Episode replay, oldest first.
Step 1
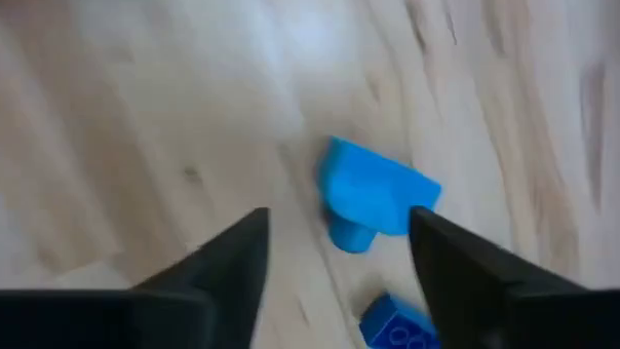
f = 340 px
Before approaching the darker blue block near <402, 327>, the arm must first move 0.052 m right and 0.117 m down.
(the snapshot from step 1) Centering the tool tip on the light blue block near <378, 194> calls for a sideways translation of 0.030 m right.
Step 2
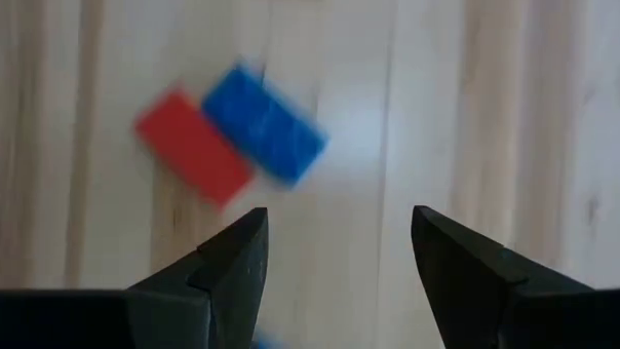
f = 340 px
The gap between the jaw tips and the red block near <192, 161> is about 0.096 m.
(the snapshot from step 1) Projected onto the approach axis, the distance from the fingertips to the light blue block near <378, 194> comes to 0.072 m.
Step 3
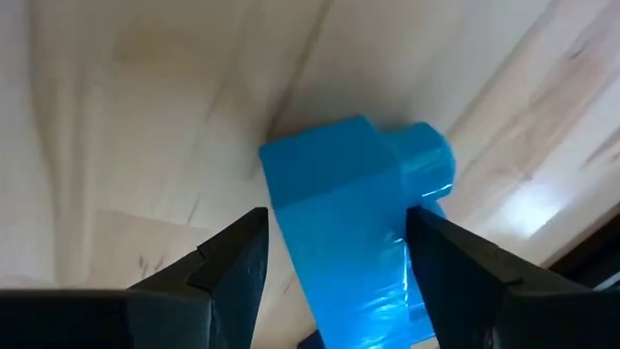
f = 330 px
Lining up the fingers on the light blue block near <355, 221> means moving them 0.004 m right and 0.006 m up.
